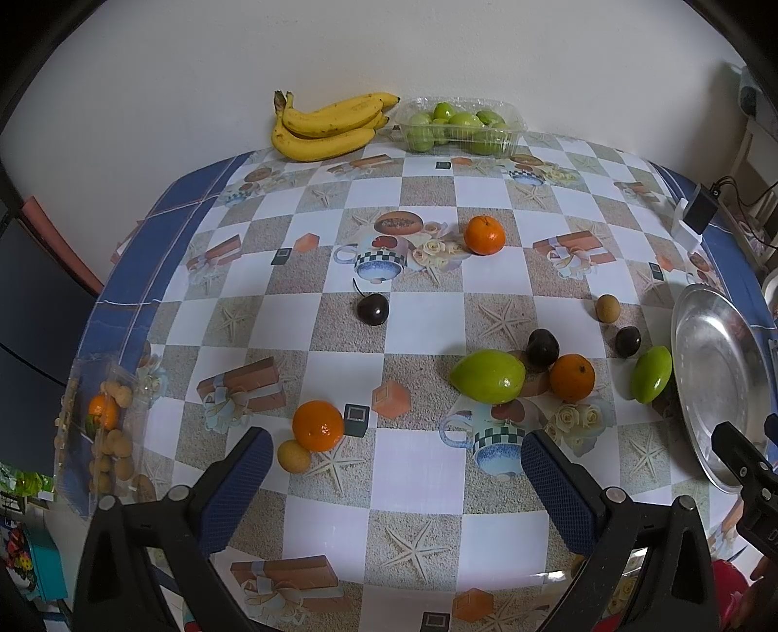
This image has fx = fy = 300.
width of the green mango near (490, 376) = 50 mm
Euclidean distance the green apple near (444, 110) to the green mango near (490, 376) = 435 mm
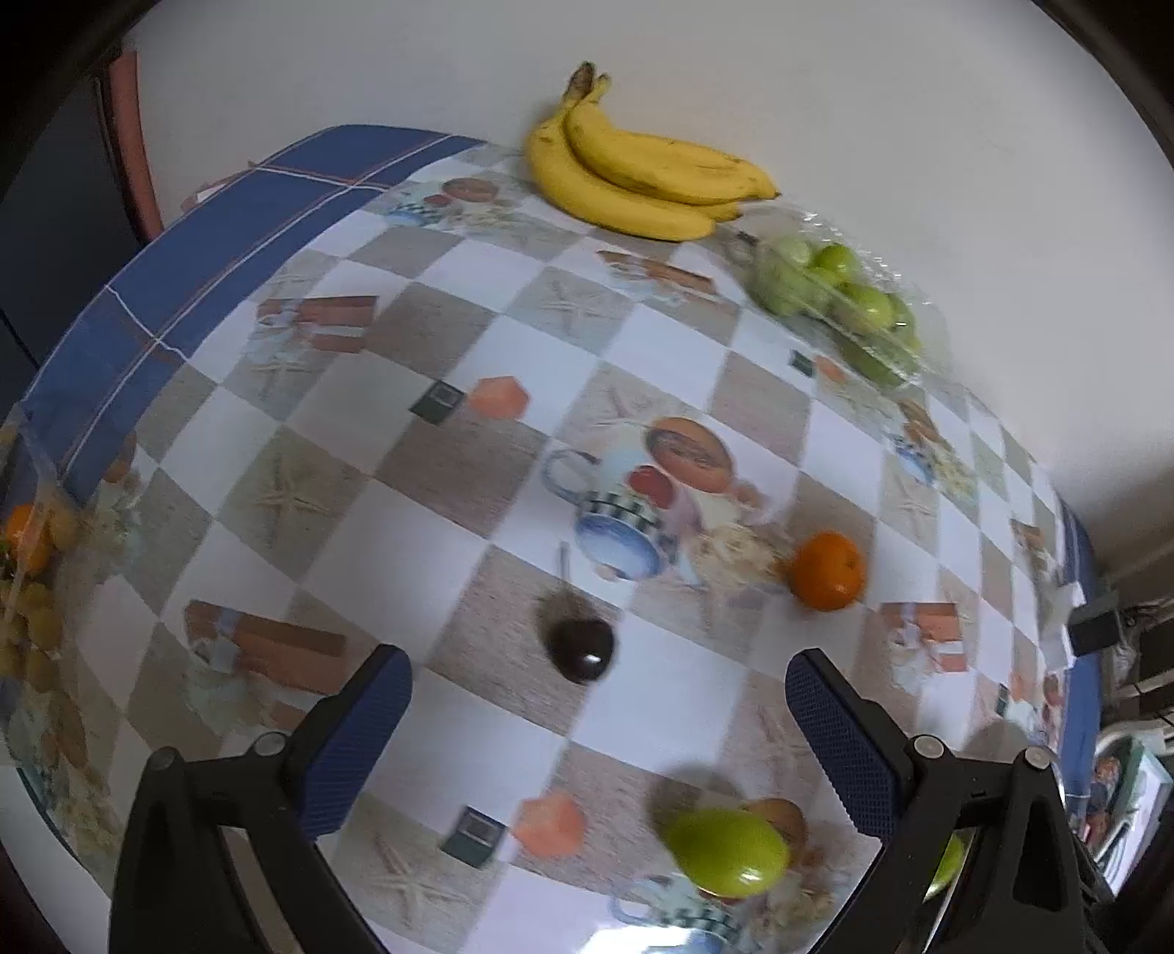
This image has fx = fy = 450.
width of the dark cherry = 26 mm
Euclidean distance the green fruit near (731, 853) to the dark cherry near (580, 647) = 105 mm
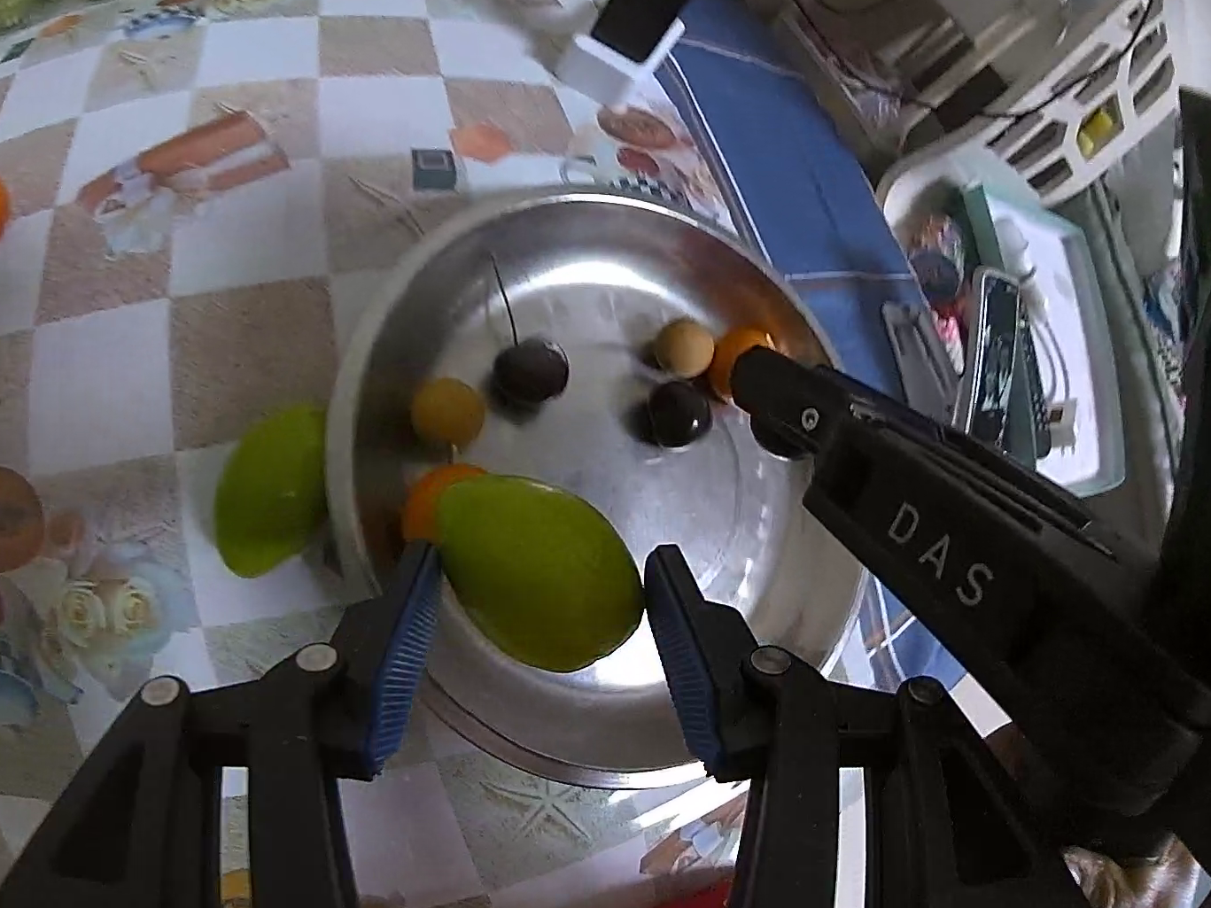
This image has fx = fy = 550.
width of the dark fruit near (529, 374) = 28 mm
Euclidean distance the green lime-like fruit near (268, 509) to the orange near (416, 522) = 44 mm
